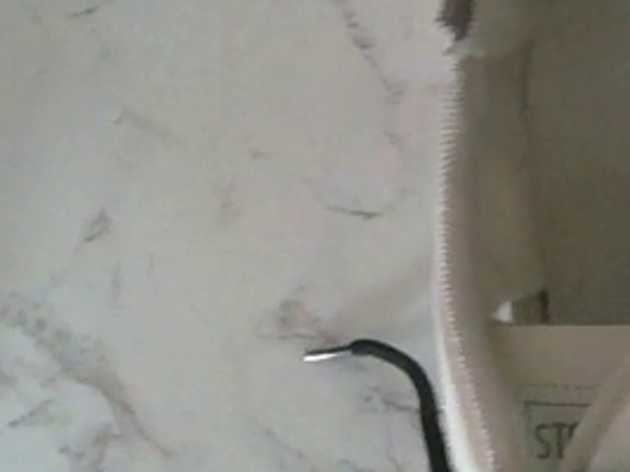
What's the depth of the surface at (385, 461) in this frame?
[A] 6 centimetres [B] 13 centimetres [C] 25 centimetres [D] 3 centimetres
C

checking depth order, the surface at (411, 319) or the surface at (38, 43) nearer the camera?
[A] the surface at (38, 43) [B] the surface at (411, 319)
B

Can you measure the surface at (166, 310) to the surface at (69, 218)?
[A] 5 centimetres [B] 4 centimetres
A

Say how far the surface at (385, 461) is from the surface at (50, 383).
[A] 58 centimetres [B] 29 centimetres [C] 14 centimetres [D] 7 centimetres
C

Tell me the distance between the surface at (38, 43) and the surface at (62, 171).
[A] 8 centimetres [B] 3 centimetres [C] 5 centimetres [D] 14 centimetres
C

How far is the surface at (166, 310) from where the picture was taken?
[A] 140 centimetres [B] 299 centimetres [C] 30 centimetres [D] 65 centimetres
C

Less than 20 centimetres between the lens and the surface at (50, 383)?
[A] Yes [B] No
B

